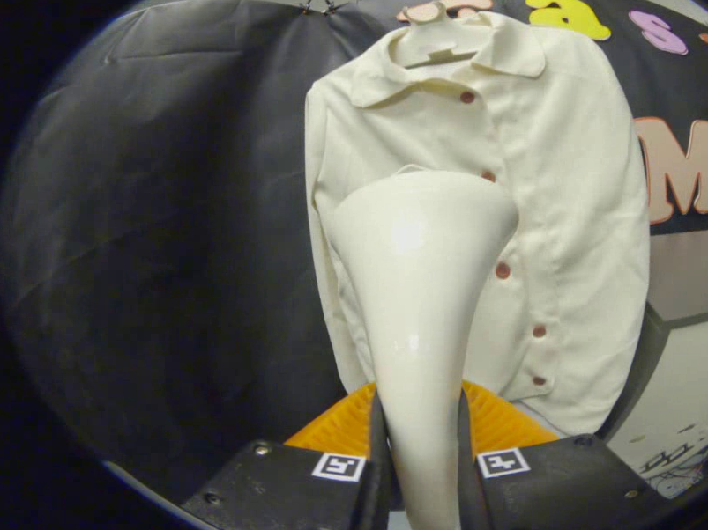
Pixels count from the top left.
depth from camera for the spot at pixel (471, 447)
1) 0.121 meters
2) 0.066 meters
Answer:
2)
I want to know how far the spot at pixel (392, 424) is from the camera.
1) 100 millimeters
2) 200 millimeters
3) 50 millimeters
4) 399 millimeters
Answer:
1)
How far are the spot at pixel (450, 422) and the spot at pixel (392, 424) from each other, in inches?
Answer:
0.9 inches
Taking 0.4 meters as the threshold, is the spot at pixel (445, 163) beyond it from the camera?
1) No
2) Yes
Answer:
1)
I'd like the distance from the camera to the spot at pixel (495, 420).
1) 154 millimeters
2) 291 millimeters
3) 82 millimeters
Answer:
3)
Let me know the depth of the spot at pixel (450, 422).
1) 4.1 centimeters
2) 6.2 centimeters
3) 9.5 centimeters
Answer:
3)
